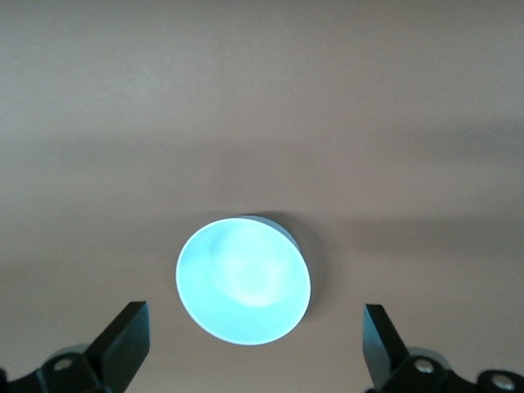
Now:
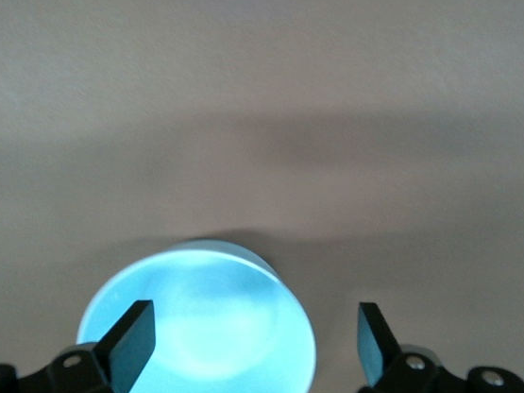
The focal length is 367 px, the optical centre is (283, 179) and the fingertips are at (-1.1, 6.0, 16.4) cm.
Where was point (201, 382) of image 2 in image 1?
[244, 305]
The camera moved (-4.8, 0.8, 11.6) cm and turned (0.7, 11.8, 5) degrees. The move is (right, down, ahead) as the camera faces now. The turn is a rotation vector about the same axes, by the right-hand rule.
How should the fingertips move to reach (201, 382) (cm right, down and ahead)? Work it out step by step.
In image 1: (244, 305)
Lens distortion: small
With the camera's turn undone = (244, 305) rotated by (-0.7, -11.8, -5) degrees = (177, 322)
Disparity in y = 322 - 382 = -60 px
Pixels from centre = 322 - 179 = 143 px
Depth = (focal length * move down - pixels from centre * move ahead) / disparity = (367 * 0.8 - 143 * 11.6) / (-60) = (293.6 - 1658.8) / (-60) = -1365.2 / (-60) = 22.8 cm
Right of the camera ≈ -5.2 cm
Down from the camera ≈ 12.8 cm
Offset = (right, down, depth) - fingertips = (-5.2, 12.8, 22.8) - (-1.1, 6.0, 16.4) = (-4.1, 6.8, 6.4) cm
Is that point where the fingertips would close? no
